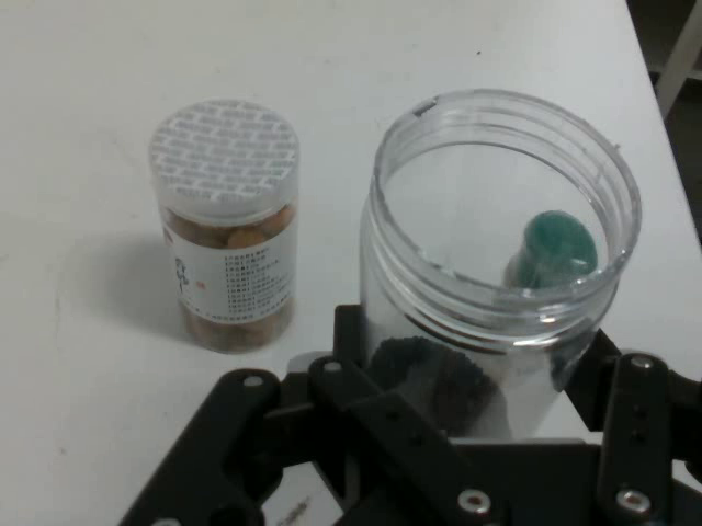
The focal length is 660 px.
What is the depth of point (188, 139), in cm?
28.7
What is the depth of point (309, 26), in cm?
55.6
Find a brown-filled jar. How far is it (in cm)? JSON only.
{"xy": [225, 156], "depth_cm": 28.4}
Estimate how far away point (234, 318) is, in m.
0.334
